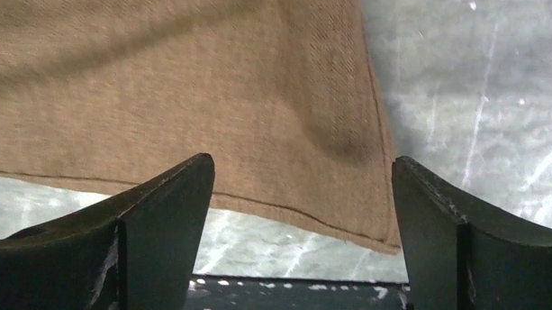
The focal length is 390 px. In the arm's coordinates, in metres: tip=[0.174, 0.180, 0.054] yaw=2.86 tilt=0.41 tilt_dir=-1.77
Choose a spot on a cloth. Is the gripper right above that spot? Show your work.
Cloth: at (147, 27)
Spot straight below the gripper: (308, 117)
Offset right in the image ≈ -0.071 m
Offset up in the image ≈ 0.041 m
Image right, in the arm's axes = (cos(yaw), sin(yaw)) = (cos(2.86), sin(2.86)) = (-0.961, 0.278)
Image up, in the arm's axes = (-sin(yaw), cos(yaw)) = (-0.278, -0.961)
Move = offset right × image right + offset up × image up = -0.071 × (-0.961, 0.278) + 0.041 × (-0.278, -0.961) = (0.057, -0.059) m
Target = tip + move = (0.174, 0.180) + (0.057, -0.059) = (0.231, 0.121) m
Distance to move = √(0.057² + (-0.059)²) = 0.082 m
Lined up (within 0.02 m)? 0.082 ≥ 0.02, so no
